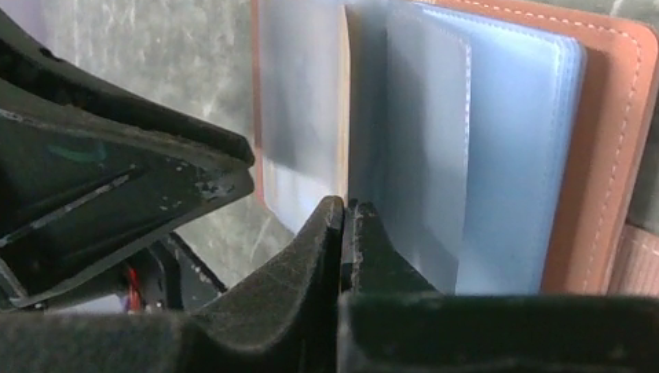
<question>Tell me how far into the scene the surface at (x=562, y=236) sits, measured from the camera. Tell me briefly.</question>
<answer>Around 12.8 centimeters.</answer>
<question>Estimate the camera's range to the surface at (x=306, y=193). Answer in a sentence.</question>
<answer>The surface at (x=306, y=193) sits about 21.6 centimeters away.</answer>
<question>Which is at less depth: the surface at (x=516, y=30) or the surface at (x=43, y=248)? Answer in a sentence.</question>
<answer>The surface at (x=516, y=30) is closest.</answer>
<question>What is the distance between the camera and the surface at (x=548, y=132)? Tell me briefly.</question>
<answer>Maybe 12.0 centimeters.</answer>
